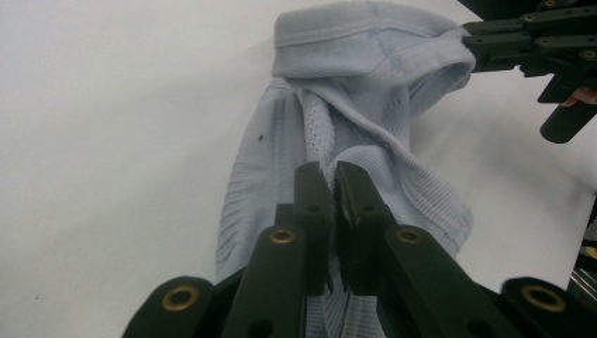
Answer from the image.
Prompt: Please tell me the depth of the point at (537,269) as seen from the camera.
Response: ~250 mm

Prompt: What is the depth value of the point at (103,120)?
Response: ~199 mm

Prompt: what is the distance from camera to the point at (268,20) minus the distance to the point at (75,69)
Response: ~82 mm

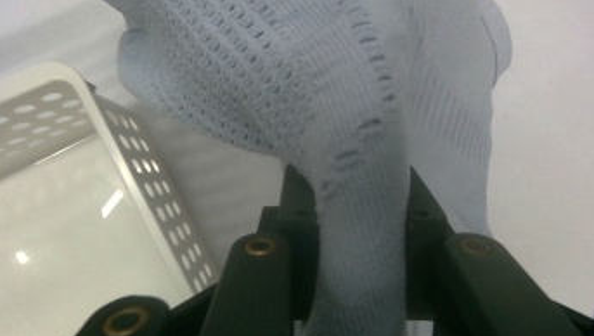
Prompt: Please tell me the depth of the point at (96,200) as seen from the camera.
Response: ~262 mm

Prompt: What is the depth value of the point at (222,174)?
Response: ~267 mm

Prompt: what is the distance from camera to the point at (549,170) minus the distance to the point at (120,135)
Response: ~72 mm

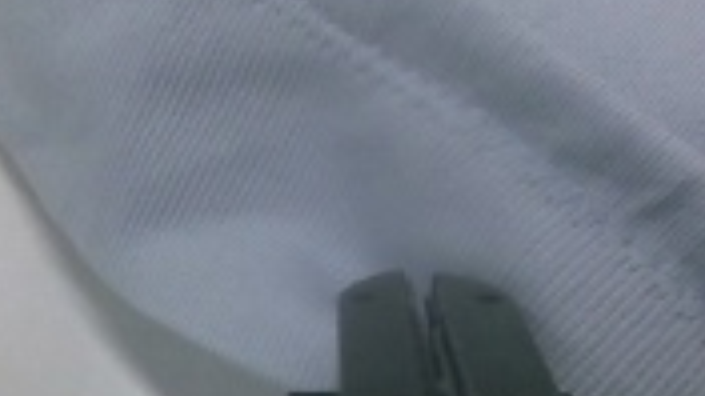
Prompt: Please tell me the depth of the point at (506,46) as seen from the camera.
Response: ~111 mm

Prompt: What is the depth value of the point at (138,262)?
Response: ~148 mm

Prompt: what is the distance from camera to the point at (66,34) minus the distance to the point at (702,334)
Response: ~68 mm

